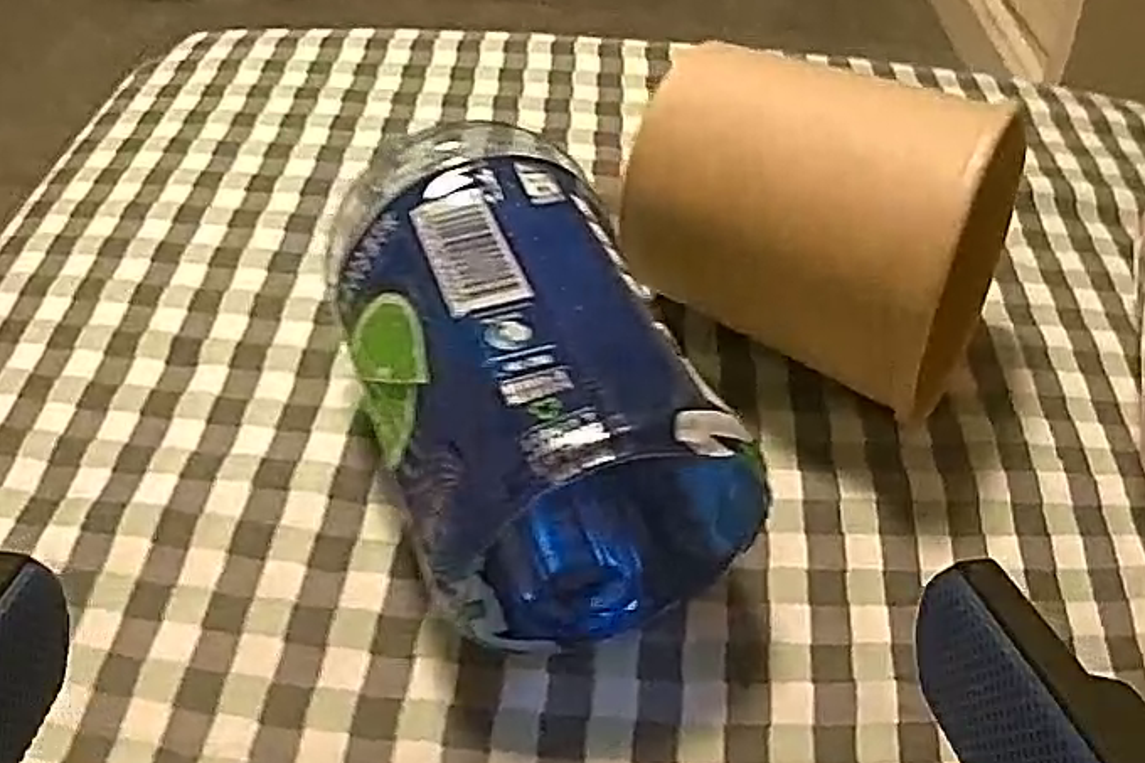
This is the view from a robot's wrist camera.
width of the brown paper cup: 3in
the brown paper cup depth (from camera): 9in
